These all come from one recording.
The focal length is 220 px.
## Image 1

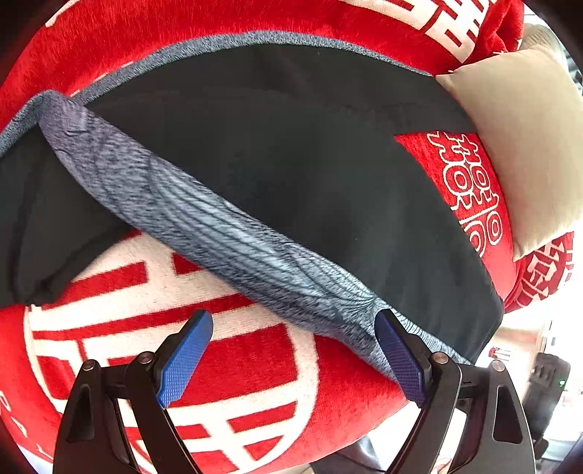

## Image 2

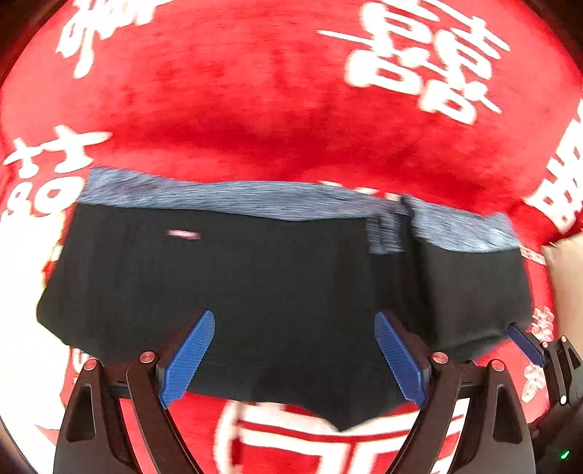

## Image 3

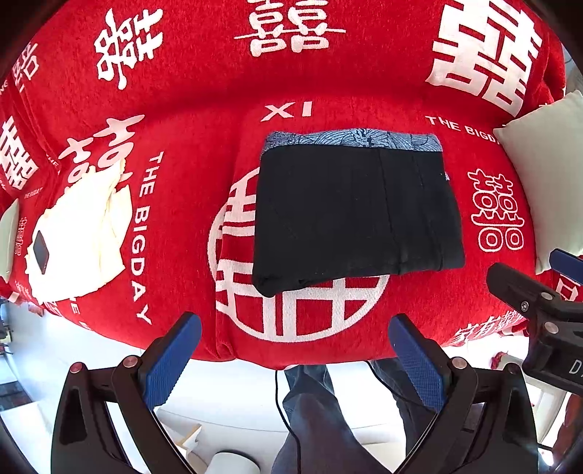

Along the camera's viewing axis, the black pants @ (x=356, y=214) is 10.0 in out.
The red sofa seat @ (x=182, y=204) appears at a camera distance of 14.0 in.
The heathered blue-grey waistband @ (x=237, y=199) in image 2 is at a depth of 6.3 in.
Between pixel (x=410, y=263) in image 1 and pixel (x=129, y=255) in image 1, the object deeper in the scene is pixel (x=410, y=263) in image 1.
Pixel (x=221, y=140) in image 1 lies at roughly 5.0 in from the camera.
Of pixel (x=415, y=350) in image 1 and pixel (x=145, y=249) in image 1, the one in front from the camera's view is pixel (x=415, y=350) in image 1.
